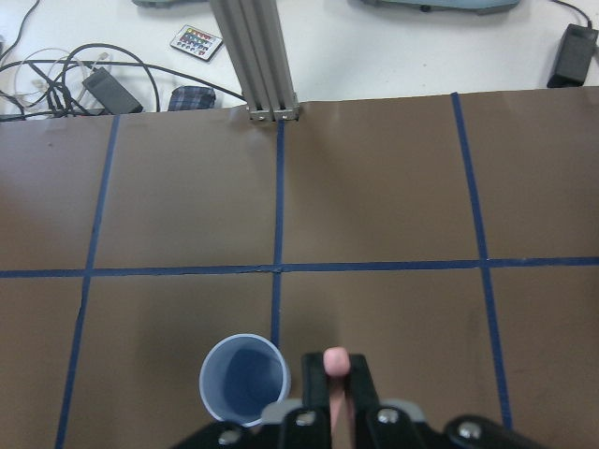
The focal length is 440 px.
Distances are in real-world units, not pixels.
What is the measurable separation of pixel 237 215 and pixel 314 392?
445 mm

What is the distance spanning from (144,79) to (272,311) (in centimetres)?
48.1

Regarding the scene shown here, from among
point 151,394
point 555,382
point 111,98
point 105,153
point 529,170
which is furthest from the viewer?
point 111,98

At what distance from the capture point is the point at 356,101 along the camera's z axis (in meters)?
0.60

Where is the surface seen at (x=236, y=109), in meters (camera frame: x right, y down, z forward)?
(-0.093, -0.164, 0.620)

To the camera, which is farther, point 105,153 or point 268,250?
point 105,153

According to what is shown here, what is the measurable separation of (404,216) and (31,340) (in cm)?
48.4

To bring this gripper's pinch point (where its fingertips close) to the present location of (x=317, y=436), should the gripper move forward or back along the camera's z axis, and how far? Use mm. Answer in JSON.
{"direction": "back", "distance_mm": 55}

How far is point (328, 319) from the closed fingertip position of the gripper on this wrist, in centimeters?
34.6

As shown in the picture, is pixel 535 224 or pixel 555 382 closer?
pixel 555 382

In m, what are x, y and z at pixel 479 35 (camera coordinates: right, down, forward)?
(0.291, -0.310, 0.710)

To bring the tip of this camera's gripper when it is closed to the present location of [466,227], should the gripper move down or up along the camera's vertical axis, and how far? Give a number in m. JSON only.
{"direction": "up", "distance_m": 0.054}

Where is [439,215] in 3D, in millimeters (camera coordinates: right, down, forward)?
(168, -11, 531)

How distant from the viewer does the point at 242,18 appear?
44.1 centimetres

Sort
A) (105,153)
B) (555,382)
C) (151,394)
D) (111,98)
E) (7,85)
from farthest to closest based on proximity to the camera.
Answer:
(7,85) > (111,98) > (105,153) > (151,394) > (555,382)

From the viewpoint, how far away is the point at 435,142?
567 millimetres

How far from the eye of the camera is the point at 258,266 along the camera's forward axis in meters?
0.53

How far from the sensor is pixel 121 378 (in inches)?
19.88

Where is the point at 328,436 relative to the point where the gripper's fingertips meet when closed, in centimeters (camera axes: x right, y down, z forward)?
(-0.5, -0.6, -5.4)

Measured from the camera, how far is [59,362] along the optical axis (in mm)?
519

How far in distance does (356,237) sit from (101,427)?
364 millimetres

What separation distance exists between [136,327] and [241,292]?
133 mm

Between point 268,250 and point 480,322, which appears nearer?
point 480,322

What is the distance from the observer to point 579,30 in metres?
0.66

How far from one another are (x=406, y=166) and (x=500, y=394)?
0.931 ft

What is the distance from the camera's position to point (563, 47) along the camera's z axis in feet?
2.15

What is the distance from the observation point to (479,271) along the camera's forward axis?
0.50 metres
